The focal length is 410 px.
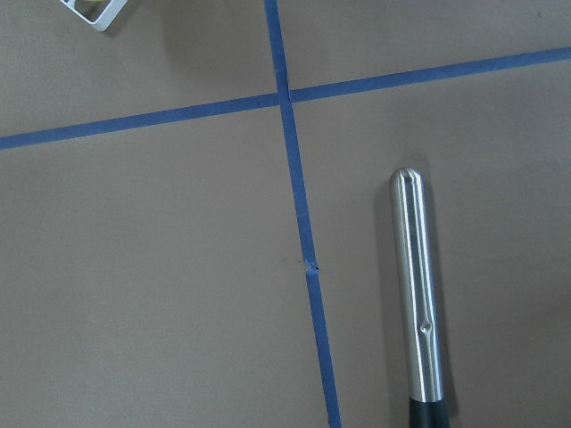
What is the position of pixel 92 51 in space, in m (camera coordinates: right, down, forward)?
(-0.154, -0.132, 0.330)

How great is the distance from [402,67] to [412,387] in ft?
0.81

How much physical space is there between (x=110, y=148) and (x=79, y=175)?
3.3 cm

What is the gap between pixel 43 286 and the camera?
0.34m

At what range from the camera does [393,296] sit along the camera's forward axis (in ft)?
1.08

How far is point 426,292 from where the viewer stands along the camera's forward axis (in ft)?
1.04

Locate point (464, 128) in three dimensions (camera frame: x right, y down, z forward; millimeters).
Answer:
(139, -68, 324)

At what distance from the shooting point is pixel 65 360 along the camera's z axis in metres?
0.34

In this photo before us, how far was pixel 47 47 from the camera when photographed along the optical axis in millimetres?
331

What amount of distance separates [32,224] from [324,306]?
0.802ft

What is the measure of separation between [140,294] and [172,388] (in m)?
0.08

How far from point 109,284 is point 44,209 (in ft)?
0.27

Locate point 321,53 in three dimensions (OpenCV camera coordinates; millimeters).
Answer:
(28, -127, 325)

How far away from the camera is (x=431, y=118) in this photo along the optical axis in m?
0.32

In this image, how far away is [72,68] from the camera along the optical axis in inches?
13.02

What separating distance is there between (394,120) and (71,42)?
264mm

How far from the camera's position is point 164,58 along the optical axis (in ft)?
1.08

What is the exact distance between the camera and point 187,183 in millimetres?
331
